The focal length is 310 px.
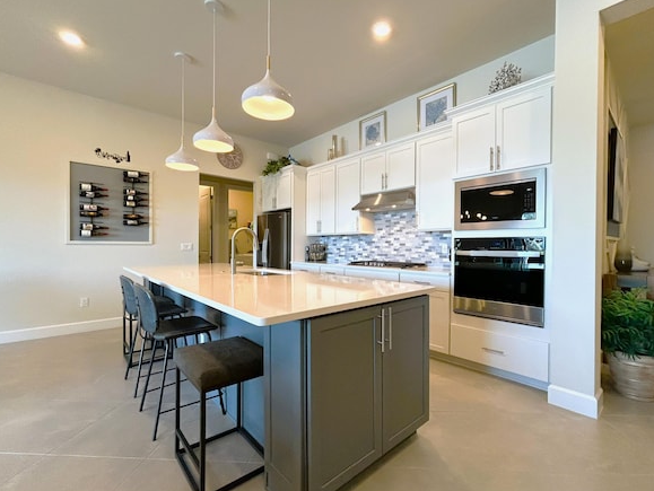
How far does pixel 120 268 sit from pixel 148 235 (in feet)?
1.81

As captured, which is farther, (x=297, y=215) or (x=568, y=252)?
(x=297, y=215)

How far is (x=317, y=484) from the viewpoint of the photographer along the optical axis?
1.23m

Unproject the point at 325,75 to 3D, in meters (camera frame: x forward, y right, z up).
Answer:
(3.37, 0.00, 1.84)

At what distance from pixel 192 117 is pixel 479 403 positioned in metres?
4.90

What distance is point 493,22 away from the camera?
2.51 m

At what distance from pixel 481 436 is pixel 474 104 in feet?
8.38

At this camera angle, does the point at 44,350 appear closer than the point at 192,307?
No

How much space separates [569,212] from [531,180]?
429 millimetres

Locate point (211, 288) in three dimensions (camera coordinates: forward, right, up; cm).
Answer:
(178, -65, -24)

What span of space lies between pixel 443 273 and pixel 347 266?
1268 millimetres

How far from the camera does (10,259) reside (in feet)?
11.9

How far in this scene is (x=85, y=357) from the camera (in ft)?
10.2

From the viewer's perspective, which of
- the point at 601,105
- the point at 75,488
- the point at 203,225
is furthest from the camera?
the point at 203,225

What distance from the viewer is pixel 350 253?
4741 millimetres

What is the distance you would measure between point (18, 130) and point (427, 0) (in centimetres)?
447

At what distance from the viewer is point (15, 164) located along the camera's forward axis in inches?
143

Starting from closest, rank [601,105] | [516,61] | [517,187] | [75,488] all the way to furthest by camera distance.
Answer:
[75,488], [601,105], [517,187], [516,61]

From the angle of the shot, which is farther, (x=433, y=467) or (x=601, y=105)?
(x=601, y=105)

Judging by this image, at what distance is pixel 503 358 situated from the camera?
2.47 meters

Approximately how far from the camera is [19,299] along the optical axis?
145 inches

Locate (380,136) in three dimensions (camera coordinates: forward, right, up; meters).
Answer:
(4.21, 0.73, 1.49)

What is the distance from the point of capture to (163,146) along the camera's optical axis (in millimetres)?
4556
